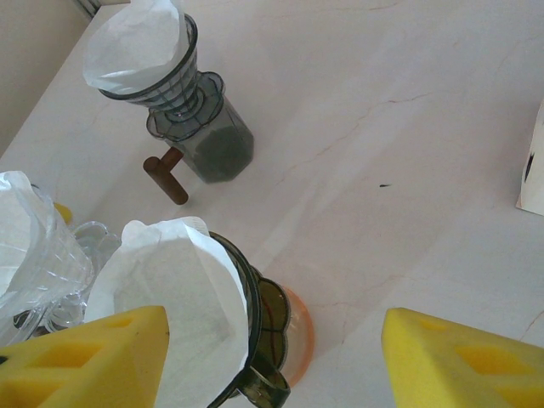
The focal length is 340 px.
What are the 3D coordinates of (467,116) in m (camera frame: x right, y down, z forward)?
(0.214, -0.094, 0.358)

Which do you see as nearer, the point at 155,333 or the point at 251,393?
the point at 155,333

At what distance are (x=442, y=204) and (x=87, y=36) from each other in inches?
29.61

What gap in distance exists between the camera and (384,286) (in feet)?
1.029

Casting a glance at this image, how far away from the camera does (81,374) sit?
58 millimetres

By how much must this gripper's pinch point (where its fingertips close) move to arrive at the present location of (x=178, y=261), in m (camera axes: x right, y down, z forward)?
(-0.059, 0.002, 0.116)

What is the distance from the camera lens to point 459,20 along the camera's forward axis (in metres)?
0.414

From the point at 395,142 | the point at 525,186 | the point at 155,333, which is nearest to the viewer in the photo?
the point at 155,333

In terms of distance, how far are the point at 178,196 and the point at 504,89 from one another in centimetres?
38.1

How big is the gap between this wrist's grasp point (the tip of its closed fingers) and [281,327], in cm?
15.4

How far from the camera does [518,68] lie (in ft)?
1.192

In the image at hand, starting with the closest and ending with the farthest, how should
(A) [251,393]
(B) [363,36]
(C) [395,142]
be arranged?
(A) [251,393] < (C) [395,142] < (B) [363,36]

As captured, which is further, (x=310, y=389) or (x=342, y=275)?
(x=342, y=275)

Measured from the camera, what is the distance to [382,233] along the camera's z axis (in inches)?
13.21

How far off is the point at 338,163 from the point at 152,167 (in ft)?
0.668

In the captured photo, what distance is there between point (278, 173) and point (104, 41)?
0.221 metres

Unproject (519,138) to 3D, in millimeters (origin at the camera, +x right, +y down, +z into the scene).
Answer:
(250, -65, 331)

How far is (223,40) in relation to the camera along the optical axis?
0.544m

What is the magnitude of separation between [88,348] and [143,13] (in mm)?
318

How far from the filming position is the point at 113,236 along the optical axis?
17.36 inches

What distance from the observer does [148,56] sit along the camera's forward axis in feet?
0.893

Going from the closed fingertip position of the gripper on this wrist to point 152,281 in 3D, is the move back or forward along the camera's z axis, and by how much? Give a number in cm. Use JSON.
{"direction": "forward", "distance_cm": 11.9}

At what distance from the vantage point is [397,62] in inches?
16.44

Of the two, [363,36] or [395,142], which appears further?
[363,36]

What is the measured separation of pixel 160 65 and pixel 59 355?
0.797ft

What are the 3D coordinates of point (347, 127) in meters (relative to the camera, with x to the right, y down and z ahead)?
(0.092, -0.091, 0.401)

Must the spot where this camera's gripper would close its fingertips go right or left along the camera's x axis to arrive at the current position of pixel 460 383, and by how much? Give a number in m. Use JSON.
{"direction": "right", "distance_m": 0.032}
